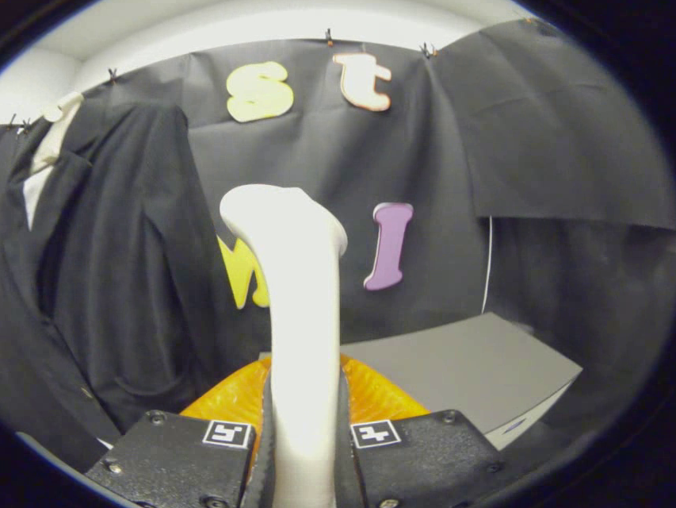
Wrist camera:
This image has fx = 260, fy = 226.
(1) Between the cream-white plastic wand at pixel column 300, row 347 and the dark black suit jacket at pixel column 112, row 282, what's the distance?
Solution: 0.213 meters
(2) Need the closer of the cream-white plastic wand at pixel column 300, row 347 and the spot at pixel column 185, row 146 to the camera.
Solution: The cream-white plastic wand at pixel column 300, row 347
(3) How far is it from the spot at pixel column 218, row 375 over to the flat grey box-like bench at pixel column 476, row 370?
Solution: 0.400 meters
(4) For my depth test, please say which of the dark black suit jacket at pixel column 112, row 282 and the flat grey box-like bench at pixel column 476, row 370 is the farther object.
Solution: The flat grey box-like bench
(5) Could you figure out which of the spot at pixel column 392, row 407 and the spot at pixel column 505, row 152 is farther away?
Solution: The spot at pixel column 505, row 152
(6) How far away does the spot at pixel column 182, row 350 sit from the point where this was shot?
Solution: 0.208 meters
